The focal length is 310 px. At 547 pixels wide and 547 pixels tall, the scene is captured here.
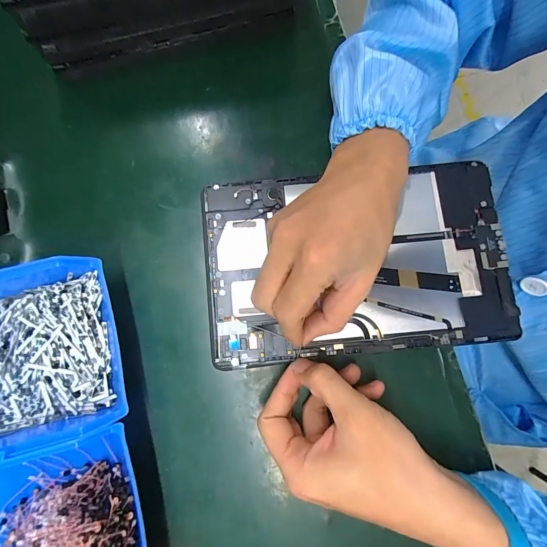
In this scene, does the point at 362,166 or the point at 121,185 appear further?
the point at 121,185

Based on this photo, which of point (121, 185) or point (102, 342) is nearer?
point (102, 342)

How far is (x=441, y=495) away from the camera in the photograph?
178 mm

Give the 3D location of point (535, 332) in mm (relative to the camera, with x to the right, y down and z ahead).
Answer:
(237, 53, 290)

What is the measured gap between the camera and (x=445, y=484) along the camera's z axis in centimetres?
18.2

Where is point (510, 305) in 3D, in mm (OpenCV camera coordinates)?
(188, 25, 252)

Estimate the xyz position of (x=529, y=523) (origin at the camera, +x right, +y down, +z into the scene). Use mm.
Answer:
(152, 149, 194)

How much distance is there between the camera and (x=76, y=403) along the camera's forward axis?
0.238 metres

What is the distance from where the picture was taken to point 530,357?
309mm

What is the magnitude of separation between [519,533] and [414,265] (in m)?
0.174

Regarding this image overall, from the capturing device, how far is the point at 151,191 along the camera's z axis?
28.6 centimetres

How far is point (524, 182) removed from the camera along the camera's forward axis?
0.855 ft

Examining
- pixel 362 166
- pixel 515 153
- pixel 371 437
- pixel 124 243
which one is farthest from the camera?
pixel 515 153

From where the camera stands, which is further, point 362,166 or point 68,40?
point 68,40

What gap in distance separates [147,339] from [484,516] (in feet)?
0.832

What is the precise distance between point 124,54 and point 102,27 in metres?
0.029

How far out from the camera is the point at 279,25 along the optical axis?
1.010 ft

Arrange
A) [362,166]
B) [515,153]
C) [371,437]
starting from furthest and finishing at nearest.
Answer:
1. [515,153]
2. [362,166]
3. [371,437]

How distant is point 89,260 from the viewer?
0.234 meters

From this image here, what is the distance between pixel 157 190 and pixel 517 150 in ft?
1.184

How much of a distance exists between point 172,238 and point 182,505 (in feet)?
0.724

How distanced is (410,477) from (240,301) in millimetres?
156

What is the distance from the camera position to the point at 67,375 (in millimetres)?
243
